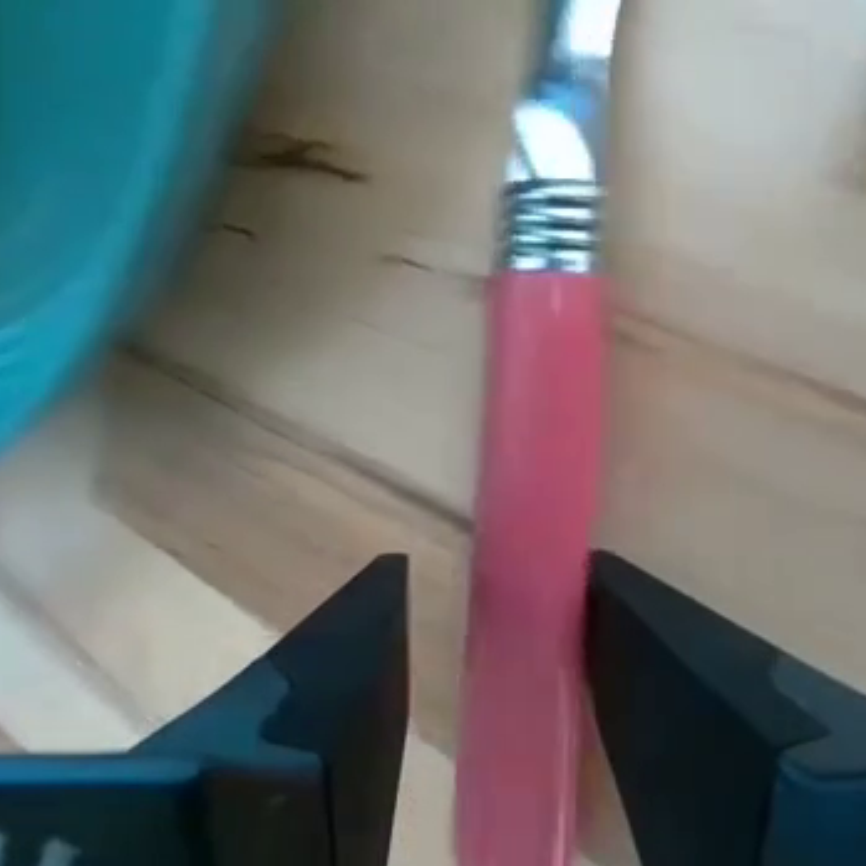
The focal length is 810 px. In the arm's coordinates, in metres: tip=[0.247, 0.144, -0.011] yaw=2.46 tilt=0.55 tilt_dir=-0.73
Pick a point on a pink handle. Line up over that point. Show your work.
Pink handle: pixel (529, 497)
Spot straight below the gripper: (505, 588)
Error right in the picture ≈ 0.006 m
Error up in the picture ≈ 0.018 m
Picture right, in the arm's axes = (cos(yaw), sin(yaw)) = (cos(2.46), sin(2.46)) = (-0.777, 0.630)
Picture up, in the arm's axes = (-sin(yaw), cos(yaw)) = (-0.630, -0.777)
Move = error right × picture right + error up × picture up = 0.006 × (-0.777, 0.630) + 0.018 × (-0.630, -0.777) = (-0.016, -0.010) m
New position = tip + move = (0.247, 0.144) + (-0.016, -0.010) = (0.231, 0.134) m
Length of the move = √((-0.016)² + (-0.010)²) = 0.019 m
Lined up before moving (within 0.02 m)? 0.019 < 0.02, so yes
